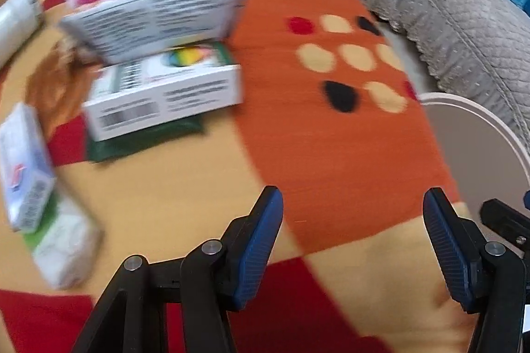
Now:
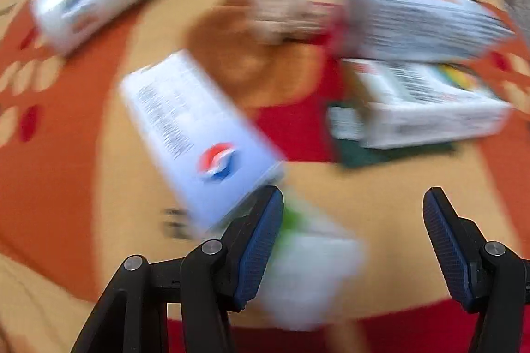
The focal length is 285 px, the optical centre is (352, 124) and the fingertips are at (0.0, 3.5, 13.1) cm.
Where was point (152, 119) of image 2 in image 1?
out of view
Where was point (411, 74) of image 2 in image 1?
[136, 67]
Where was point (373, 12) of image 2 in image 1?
[85, 28]
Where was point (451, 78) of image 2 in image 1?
[179, 59]
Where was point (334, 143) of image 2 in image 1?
[89, 143]
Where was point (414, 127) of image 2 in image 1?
[130, 114]
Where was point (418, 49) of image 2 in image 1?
[141, 42]
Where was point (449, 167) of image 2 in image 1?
[196, 148]
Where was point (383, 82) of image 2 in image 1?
[105, 82]
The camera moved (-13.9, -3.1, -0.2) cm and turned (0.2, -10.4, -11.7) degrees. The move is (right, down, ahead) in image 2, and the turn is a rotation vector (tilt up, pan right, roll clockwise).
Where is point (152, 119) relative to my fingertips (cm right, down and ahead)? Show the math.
In image 1: out of view, so can't triangulate
Depth by eye ≈ 12.4 cm
Right of the camera ≈ -10.6 cm
Down from the camera ≈ -0.3 cm
From the fingertips = (right, down, depth) − fingertips = (-10.6, -0.3, 12.4) − (0.0, 3.5, 13.1) = (-10.6, -3.8, -0.7) cm
Is that point where the fingertips would close? no
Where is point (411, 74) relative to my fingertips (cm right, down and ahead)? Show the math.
In image 1: (136, 67)
Lens distortion: too large to triangulate
Depth by eye ≈ 16.8 cm
Right of the camera ≈ 3.5 cm
Down from the camera ≈ -3.1 cm
From the fingertips = (right, down, depth) − fingertips = (3.5, -3.1, 16.8) − (0.0, 3.5, 13.1) = (3.5, -6.6, 3.7) cm
Is that point where the fingertips would close? no
